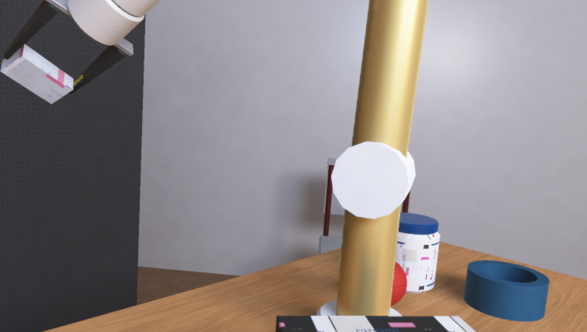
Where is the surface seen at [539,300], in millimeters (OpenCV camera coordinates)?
(323, 177, 673)

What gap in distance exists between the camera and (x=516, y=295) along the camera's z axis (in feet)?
2.184

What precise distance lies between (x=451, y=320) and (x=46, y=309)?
174.8cm

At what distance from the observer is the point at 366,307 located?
1.750ft

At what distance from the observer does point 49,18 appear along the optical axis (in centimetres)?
59.1

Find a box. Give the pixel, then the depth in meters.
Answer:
(37, 74), 0.651 meters

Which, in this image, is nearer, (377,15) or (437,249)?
(377,15)

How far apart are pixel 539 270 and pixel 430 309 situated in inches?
12.65

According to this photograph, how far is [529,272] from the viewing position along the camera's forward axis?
0.727 metres

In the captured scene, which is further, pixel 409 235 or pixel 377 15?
pixel 409 235

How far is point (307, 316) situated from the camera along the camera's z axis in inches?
17.25

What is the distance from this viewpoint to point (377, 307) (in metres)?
0.535

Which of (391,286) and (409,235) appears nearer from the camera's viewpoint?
(391,286)

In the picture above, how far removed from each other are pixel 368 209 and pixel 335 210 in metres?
2.052

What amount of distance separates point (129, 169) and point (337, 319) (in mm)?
1689

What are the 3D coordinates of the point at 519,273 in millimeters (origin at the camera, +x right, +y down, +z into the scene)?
(327, 156, 741)

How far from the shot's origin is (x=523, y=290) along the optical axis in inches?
26.14

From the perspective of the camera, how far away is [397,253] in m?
0.732
